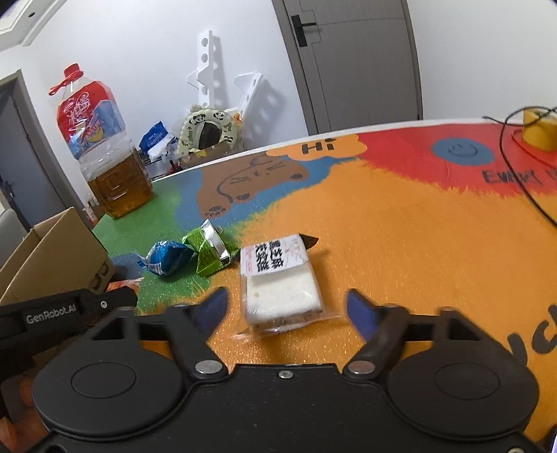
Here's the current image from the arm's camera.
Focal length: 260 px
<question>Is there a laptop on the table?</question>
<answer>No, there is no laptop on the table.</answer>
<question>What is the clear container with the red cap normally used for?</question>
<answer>Holding a drink</answer>
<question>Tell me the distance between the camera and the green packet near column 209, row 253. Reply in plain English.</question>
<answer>From where the picture was taken, the green packet near column 209, row 253 is about 8.8 in away.</answer>
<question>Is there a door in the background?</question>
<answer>Yes, there is a grey door in the background.</answer>
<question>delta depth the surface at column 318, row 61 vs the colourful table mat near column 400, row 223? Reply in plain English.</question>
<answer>The front-to-back separation from the colourful table mat near column 400, row 223 back to the surface at column 318, row 61 is 47.7 in.</answer>
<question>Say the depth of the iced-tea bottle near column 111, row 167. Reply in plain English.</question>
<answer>Judging by eye, the iced-tea bottle near column 111, row 167 is 13.8 in from the camera.</answer>
